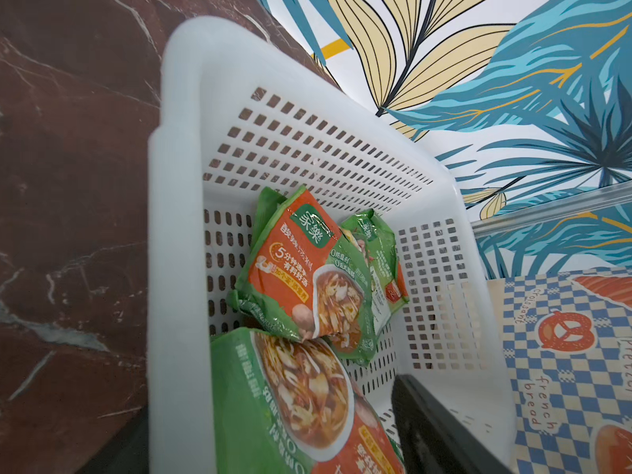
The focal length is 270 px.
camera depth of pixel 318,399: 17 centimetres.
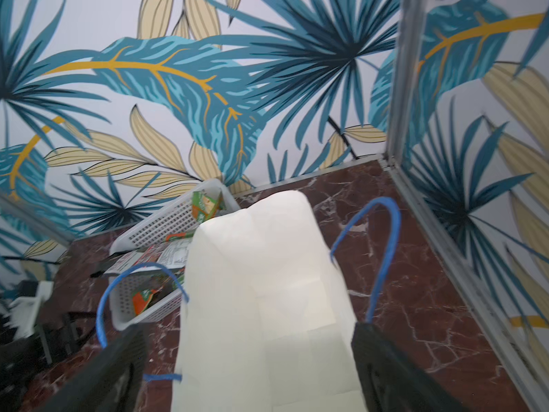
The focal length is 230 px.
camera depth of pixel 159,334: 52 centimetres.
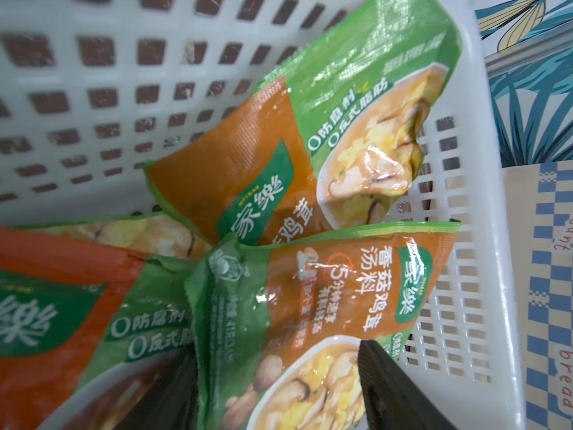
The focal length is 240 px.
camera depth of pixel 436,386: 18 centimetres.
